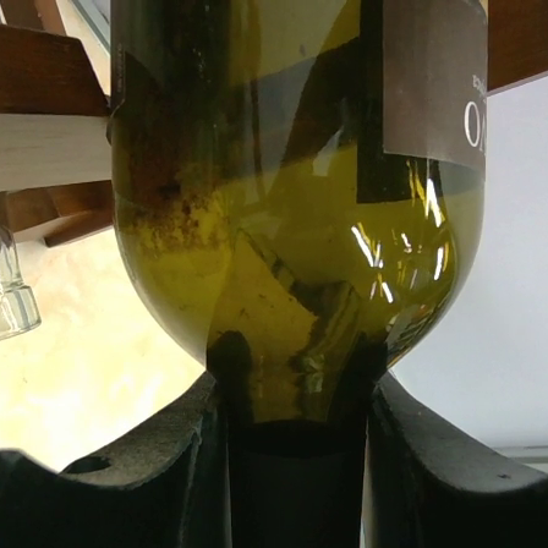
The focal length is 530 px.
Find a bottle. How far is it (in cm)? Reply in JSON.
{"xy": [299, 121], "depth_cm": 8.2}
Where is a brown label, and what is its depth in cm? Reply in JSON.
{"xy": [436, 29], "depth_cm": 8.3}
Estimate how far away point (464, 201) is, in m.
0.097
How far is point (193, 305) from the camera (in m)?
0.096
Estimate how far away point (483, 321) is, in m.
0.499
